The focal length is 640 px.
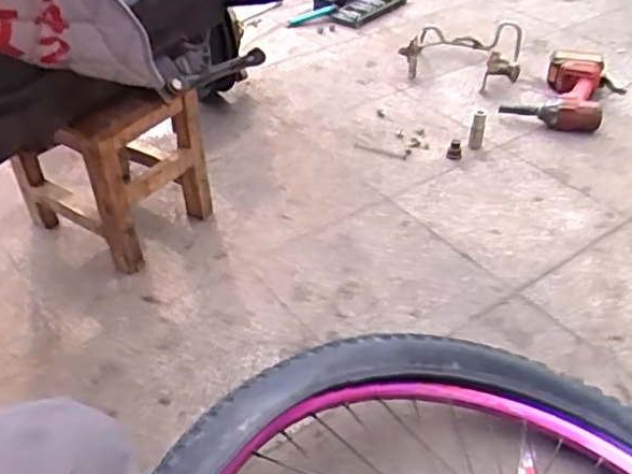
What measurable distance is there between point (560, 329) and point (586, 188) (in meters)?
0.36

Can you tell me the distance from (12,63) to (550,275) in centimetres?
80.6

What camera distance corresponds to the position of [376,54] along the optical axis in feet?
5.45

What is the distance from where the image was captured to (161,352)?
91.8 centimetres

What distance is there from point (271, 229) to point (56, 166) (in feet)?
1.56

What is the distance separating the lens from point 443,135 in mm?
1339

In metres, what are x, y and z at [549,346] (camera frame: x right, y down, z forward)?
(0.331, 0.155, 0.908)

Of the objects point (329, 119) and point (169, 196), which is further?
point (329, 119)

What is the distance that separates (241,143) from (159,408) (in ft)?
2.20

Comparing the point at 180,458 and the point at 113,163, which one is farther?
the point at 113,163

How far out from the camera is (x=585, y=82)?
1401mm

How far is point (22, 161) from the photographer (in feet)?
3.40

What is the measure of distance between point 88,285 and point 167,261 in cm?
12.6

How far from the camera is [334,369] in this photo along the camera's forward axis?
691 mm

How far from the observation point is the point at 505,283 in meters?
1.01

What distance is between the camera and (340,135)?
1.38m

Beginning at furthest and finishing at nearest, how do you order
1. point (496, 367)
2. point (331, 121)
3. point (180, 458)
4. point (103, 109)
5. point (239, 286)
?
point (331, 121), point (239, 286), point (103, 109), point (496, 367), point (180, 458)

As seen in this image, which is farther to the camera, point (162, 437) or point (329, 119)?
point (329, 119)

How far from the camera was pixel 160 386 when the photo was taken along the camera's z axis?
2.845ft

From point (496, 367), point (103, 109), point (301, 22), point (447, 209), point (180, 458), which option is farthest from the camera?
point (301, 22)

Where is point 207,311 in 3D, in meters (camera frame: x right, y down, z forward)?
(-0.163, 0.112, 0.975)

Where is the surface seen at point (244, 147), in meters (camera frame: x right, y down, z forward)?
(-0.148, -0.185, 1.335)

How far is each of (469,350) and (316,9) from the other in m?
1.38
